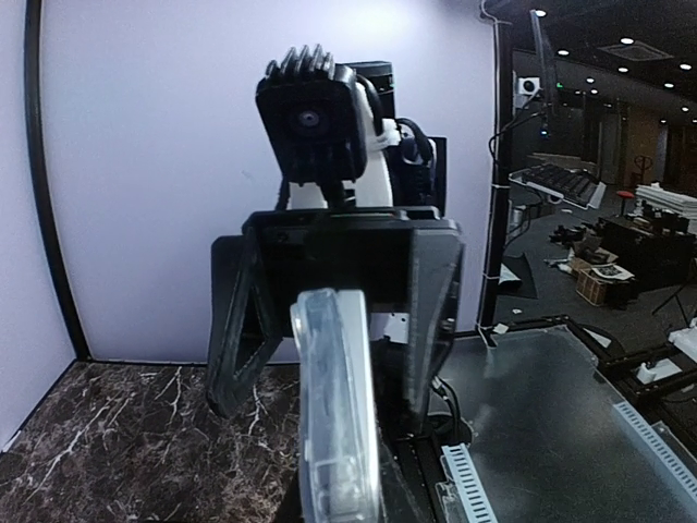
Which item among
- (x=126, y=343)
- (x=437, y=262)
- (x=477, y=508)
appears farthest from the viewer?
(x=126, y=343)

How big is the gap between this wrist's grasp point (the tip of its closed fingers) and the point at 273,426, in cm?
56.1

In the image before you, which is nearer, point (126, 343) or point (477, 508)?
point (477, 508)

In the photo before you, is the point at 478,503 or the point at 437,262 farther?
the point at 478,503

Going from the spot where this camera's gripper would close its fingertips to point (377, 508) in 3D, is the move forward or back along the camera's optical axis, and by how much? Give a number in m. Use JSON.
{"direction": "back", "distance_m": 0.030}

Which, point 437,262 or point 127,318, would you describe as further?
point 127,318

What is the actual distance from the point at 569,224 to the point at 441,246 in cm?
477.4

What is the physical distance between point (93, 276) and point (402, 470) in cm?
77.7

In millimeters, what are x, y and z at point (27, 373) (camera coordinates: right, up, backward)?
(-670, -235, -584)

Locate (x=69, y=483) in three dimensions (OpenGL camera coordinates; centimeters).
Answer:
(-43.4, -35.2, -41.7)

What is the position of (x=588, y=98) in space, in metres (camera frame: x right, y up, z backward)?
(3.653, 2.416, -4.261)

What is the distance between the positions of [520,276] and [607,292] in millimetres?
812

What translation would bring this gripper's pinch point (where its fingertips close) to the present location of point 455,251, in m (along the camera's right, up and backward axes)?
(0.045, 0.059, -0.056)

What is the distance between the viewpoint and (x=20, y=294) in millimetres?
592

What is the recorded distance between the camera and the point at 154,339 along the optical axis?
2.679ft

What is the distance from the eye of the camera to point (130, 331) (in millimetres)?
808

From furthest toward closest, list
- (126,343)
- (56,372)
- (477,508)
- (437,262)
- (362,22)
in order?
(126,343) > (56,372) > (362,22) > (477,508) > (437,262)

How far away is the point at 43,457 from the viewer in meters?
0.452

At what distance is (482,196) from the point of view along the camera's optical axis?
0.729 m

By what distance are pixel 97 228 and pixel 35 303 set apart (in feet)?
0.760

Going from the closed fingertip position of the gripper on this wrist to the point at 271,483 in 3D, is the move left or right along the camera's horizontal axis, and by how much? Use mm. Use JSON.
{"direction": "left", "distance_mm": 102}

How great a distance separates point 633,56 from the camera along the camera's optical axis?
3494mm

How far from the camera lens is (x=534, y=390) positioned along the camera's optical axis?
25.24 inches

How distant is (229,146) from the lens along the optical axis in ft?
2.207

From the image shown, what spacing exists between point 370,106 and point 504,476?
53.7 cm

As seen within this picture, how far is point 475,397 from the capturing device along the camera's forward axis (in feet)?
2.114

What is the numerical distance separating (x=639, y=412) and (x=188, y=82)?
3.561ft
